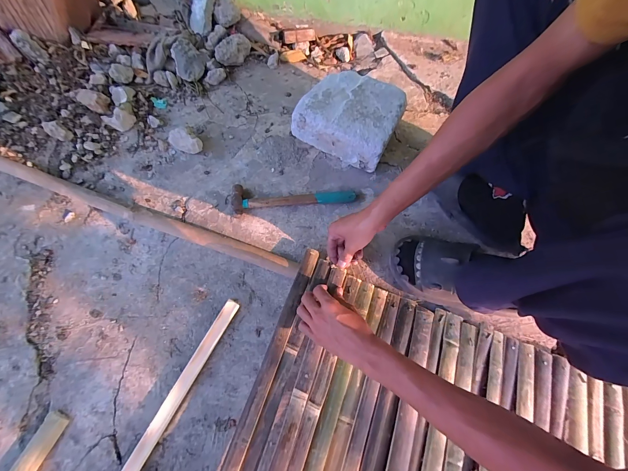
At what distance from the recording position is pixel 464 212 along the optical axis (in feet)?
1.950

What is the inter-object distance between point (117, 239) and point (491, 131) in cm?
74.4

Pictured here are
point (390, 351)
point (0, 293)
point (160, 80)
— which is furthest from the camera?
point (160, 80)

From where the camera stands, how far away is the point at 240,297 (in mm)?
544

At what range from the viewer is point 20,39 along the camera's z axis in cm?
69.4

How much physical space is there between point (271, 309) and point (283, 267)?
0.283ft

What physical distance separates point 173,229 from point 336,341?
0.412 m

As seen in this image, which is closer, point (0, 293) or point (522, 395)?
point (522, 395)

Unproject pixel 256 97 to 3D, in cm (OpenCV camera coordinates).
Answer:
(-16.1, -38.3, 74.6)

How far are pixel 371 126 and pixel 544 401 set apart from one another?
0.614 metres

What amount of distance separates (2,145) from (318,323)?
0.886 metres

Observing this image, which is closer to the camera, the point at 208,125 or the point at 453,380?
the point at 453,380

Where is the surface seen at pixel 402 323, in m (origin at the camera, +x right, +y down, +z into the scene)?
(0.169, 0.168, 0.513)

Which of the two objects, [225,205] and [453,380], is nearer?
[453,380]

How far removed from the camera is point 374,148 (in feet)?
1.899

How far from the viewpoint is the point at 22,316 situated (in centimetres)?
53.1

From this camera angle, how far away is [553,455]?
0.276m

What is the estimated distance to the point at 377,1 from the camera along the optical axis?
0.729 meters

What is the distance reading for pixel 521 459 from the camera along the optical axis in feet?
0.927

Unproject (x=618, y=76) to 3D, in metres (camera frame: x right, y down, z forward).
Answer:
(0.323, -0.169, 0.285)

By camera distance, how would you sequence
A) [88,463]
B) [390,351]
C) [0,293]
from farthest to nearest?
[0,293] → [88,463] → [390,351]

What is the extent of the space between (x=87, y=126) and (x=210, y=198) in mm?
383

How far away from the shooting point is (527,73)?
326 mm
